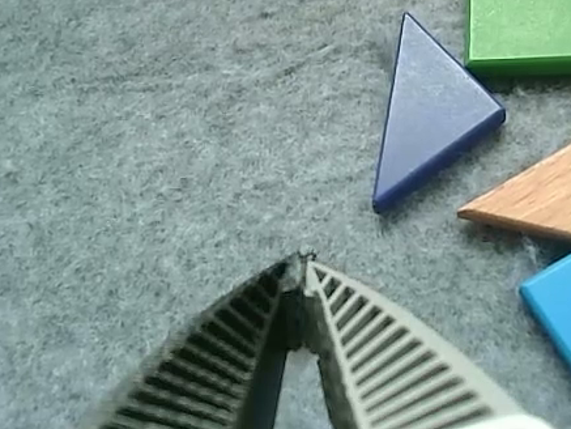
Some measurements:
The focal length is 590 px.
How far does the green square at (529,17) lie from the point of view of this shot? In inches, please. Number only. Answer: 6.4
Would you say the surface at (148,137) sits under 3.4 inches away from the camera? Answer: no
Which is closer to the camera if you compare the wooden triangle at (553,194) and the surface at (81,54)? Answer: wooden triangle at (553,194)
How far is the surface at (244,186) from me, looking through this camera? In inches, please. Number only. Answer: 7.4
